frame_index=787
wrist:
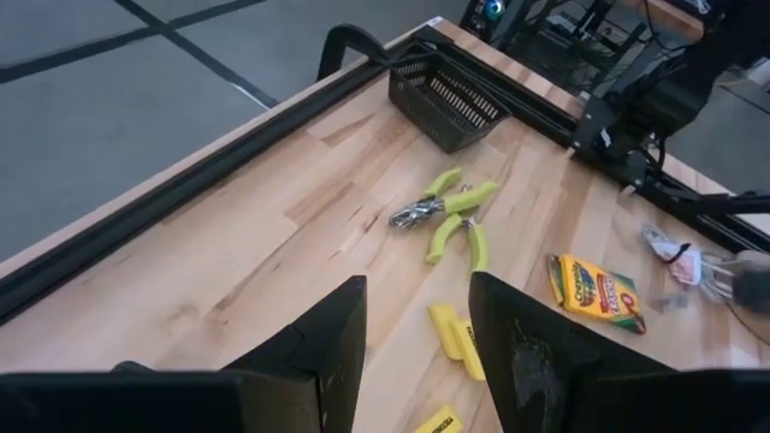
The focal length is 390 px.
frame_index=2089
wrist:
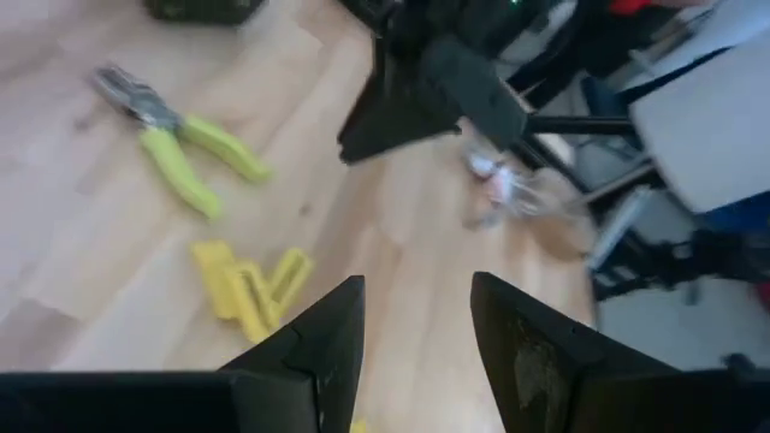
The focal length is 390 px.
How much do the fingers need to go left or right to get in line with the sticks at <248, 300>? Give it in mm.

Left 98 mm

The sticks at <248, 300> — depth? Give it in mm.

Roughly 245 mm

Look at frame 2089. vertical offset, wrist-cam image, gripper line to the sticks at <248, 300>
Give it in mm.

Down 76 mm

